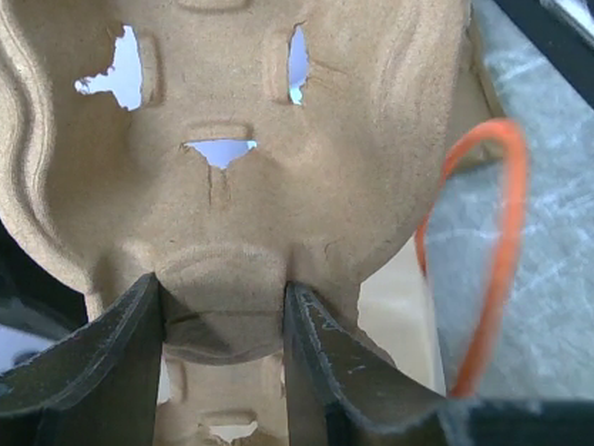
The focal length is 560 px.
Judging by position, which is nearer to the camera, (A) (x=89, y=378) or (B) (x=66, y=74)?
(A) (x=89, y=378)

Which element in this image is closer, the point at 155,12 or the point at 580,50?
the point at 155,12

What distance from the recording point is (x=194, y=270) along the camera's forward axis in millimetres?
136

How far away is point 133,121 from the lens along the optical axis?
0.150 meters

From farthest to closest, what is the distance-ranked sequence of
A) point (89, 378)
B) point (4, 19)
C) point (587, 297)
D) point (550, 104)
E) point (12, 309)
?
point (550, 104)
point (587, 297)
point (12, 309)
point (4, 19)
point (89, 378)

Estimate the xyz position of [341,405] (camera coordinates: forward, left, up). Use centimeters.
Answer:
(7.0, -0.5, -2.3)

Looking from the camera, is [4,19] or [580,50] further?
[580,50]

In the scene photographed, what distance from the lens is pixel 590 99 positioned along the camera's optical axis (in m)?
0.452

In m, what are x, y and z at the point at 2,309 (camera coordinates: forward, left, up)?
(0.176, 0.098, -0.029)

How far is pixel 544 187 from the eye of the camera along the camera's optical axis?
0.450 m

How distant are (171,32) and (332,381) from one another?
0.102 m

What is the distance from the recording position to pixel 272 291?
14.0 centimetres

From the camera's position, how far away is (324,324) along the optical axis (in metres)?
0.111

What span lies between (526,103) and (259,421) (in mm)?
384

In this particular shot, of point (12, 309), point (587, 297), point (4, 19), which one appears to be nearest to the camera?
point (4, 19)

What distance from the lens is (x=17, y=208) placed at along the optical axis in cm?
11.9

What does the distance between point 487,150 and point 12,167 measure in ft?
1.349

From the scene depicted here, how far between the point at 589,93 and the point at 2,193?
45.5 cm

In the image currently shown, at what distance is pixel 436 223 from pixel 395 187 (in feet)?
1.245

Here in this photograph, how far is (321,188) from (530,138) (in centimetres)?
37.2

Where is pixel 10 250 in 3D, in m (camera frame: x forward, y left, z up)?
(0.172, 0.092, -0.009)

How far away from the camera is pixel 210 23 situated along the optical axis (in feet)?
0.474

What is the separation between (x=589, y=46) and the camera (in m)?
0.468
